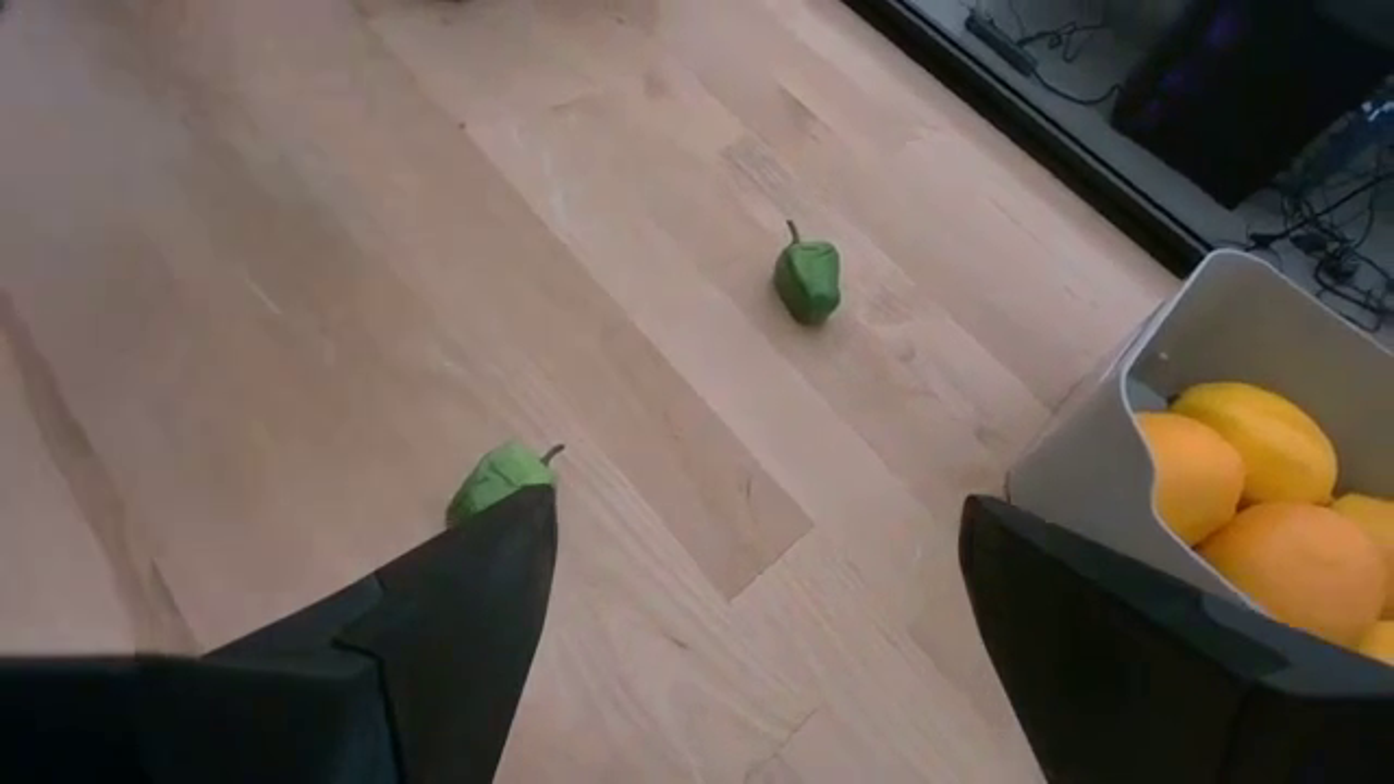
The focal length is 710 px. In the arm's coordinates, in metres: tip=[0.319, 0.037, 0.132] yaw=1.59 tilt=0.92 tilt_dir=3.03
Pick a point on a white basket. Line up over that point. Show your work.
White basket: at (1242, 327)
Going straight down, the gripper lands at: (660, 680)
Gap right in the picture ≈ 0.255 m
Gap up in the picture ≈ 0.148 m
Picture right, in the arm's axes = (cos(yaw), sin(yaw)) = (cos(1.59), sin(1.59)) = (-0.019, 1.000)
Picture up, in the arm's axes = (-sin(yaw), cos(yaw)) = (-1.000, -0.019)
Move = gap right × picture right + gap up × picture up = 0.255 × (-0.019, 1.000) + 0.148 × (-1.000, -0.019) = (-0.153, 0.252) m
New position = tip + move = (0.319, 0.037) + (-0.153, 0.252) = (0.166, 0.289) m
Distance to move = √((-0.153)² + 0.252²) = 0.295 m
Lined up to begin with (within 0.02 m)? 0.295 ≥ 0.02, so no
